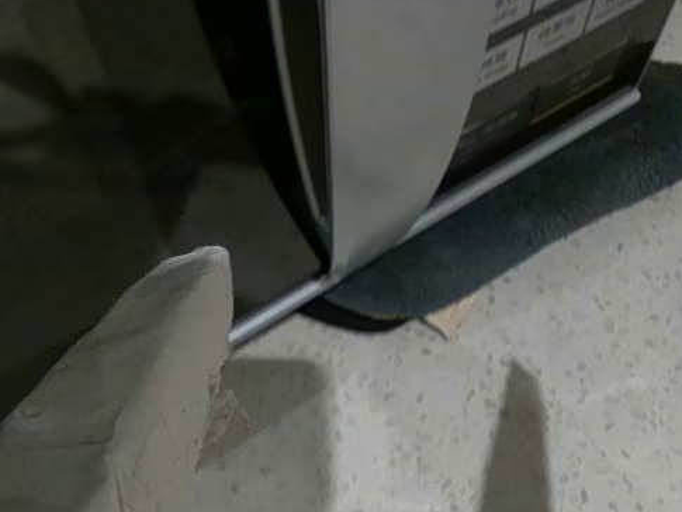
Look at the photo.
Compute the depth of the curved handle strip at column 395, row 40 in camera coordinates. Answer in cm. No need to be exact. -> 15 centimeters
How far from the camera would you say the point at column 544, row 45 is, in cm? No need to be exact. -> 23 centimeters
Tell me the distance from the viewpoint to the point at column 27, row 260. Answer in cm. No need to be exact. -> 18 centimeters
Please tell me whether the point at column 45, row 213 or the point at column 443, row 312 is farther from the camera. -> The point at column 443, row 312
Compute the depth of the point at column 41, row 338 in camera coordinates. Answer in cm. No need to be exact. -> 20 centimeters
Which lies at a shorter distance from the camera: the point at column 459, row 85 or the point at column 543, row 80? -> The point at column 459, row 85
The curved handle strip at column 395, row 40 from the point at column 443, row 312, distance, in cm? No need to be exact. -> 15 centimeters
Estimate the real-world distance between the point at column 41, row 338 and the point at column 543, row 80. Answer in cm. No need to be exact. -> 14 centimeters
